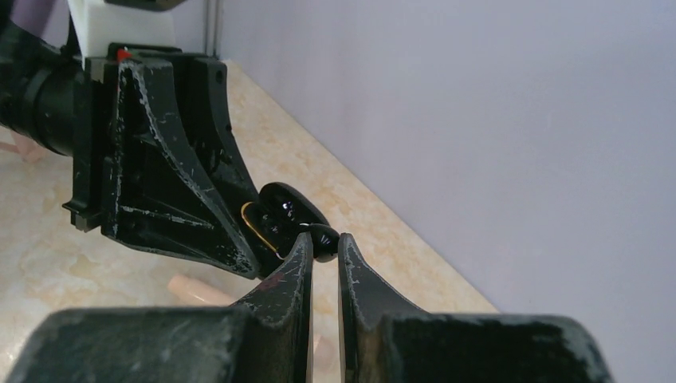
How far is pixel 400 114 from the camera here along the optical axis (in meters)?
0.581

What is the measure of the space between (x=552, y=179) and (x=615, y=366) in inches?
12.57

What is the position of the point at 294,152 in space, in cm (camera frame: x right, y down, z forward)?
(-8.8, -8.2, 69.2)

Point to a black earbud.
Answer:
(323, 238)

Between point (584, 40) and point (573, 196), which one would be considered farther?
point (573, 196)

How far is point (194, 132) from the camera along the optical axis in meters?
0.207

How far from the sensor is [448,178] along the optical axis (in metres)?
0.574

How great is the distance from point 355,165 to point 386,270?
223 mm

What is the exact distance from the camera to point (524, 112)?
17.97 inches

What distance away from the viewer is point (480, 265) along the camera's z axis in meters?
0.606

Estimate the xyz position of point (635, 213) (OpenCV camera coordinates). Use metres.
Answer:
(0.369, 0.024, 0.423)

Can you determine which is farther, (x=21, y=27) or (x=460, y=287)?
(x=460, y=287)

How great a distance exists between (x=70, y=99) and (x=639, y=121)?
20.63 inches

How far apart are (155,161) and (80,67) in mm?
70

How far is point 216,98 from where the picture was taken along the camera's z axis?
20.4cm

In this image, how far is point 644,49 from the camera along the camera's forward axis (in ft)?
1.182

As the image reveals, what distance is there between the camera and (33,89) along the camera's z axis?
0.179m

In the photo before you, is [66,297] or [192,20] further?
[192,20]
